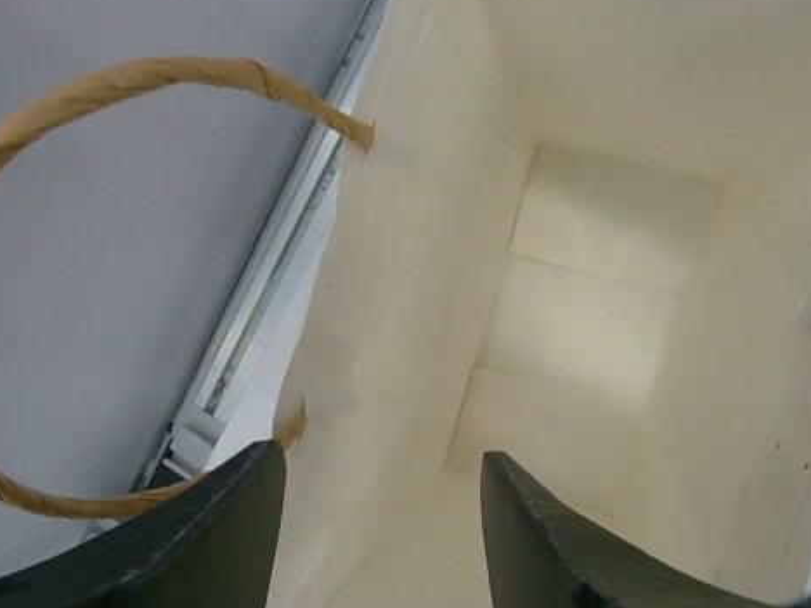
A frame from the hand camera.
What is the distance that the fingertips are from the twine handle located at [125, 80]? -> about 3.5 in
